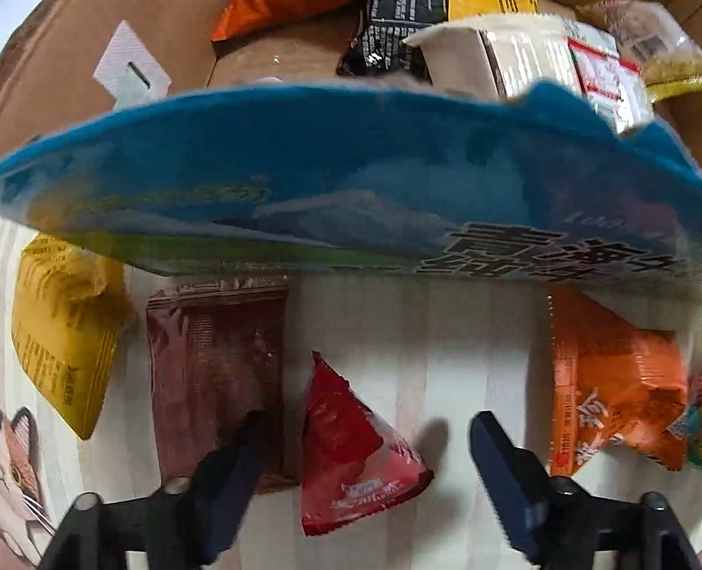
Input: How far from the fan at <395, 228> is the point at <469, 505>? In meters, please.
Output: not visible
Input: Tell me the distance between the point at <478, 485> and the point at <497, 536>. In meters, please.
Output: 0.029 m
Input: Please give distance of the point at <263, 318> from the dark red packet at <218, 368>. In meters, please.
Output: 0.025 m
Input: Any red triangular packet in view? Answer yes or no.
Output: yes
